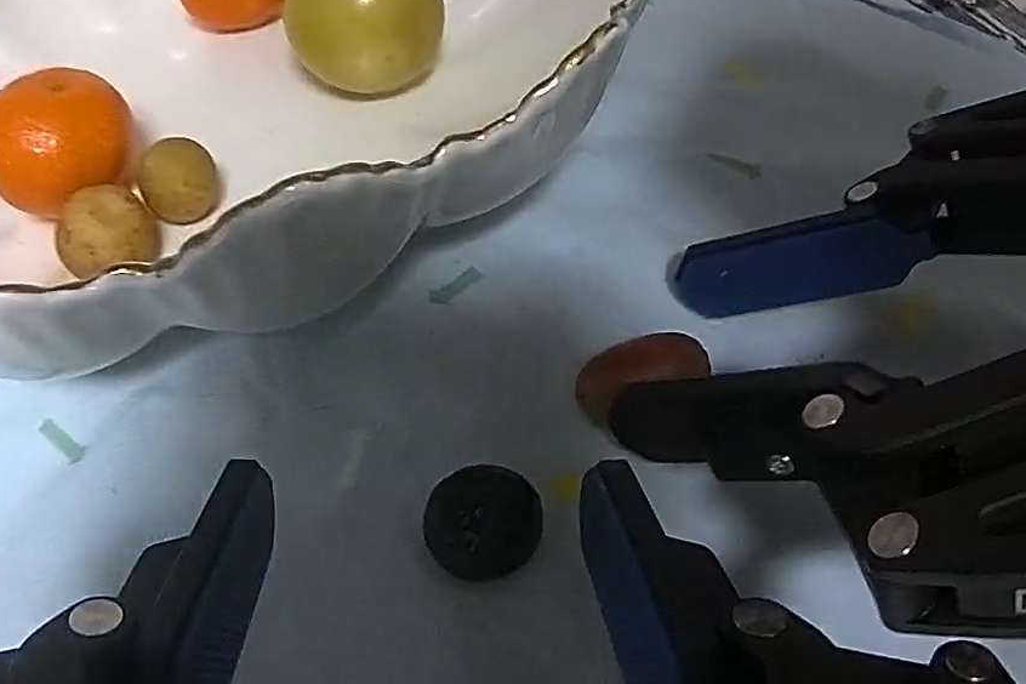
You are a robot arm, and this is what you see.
(1) Which of the small black fruit at (484, 520) or the green round fruit at (363, 15) would a wiper moving upward from the image's bottom border reach sooner?
Solution: the small black fruit
(2) Assuming identical actual sizes, which would cover fewer pixels: the small black fruit at (484, 520) or the green round fruit at (363, 15)?
Solution: the green round fruit
